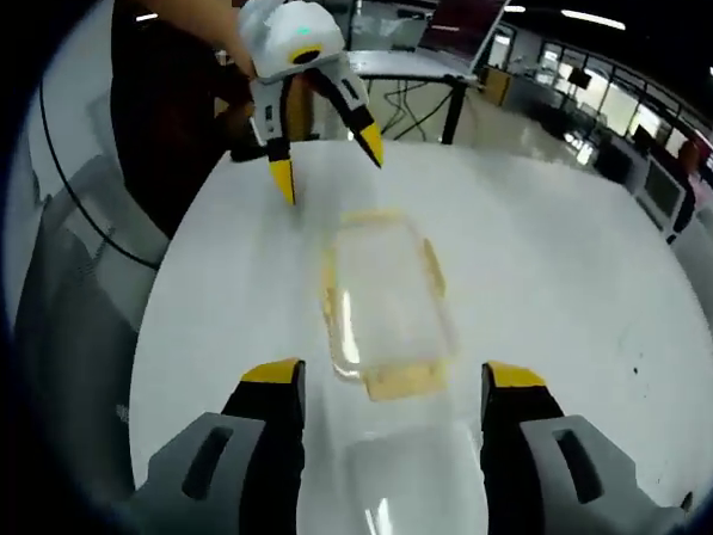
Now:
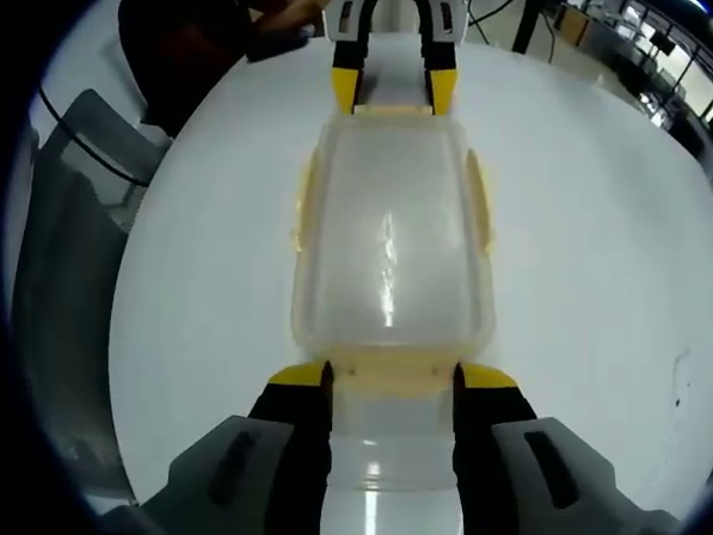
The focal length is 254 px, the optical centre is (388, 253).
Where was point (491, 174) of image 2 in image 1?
[438, 254]
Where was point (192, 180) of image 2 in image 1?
[212, 269]
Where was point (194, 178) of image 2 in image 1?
[212, 267]
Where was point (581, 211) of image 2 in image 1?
[505, 265]
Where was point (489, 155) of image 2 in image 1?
[435, 241]
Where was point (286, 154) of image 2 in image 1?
[294, 252]
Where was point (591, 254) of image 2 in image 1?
[517, 291]
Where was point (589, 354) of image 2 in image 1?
[532, 352]
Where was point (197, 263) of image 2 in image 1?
[235, 335]
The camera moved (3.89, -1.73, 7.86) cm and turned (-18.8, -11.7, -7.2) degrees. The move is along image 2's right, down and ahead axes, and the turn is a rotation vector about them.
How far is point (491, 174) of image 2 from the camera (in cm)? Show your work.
Match in image 1: (438, 254)
Lens distortion: too large to triangulate
Depth: about 16.7 cm
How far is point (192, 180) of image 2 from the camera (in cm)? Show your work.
Match in image 1: (212, 269)
Lens distortion: too large to triangulate
Depth: about 17.2 cm
